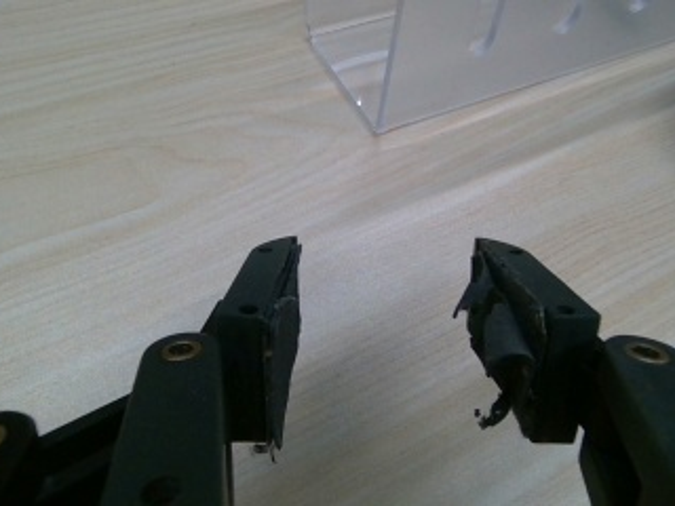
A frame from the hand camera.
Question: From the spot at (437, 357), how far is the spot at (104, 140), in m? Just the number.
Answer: 0.137

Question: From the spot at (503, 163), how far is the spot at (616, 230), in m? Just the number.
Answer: 0.046

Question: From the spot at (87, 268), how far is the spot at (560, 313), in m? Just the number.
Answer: 0.129

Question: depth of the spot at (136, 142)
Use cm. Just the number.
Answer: 16.5

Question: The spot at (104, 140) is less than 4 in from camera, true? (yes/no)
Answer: no

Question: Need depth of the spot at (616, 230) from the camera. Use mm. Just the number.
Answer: 155

